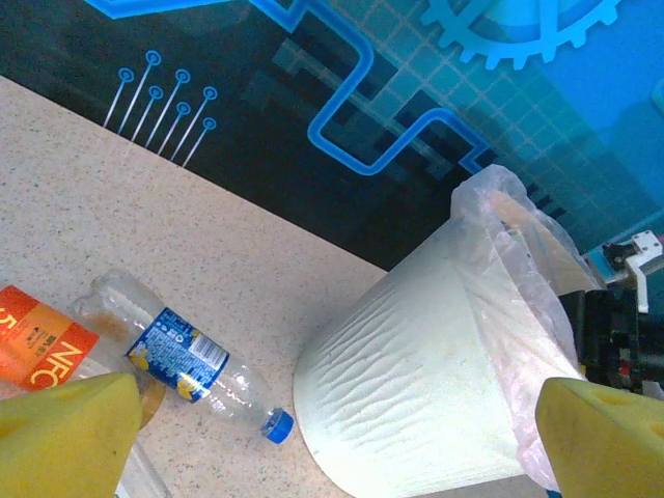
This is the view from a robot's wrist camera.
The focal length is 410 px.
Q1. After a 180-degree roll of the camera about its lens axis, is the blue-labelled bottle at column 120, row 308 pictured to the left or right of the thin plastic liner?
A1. Right

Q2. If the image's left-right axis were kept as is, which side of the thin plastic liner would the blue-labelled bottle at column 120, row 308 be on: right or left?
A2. Left

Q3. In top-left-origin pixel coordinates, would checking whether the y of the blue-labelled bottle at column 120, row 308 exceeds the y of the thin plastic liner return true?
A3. Yes

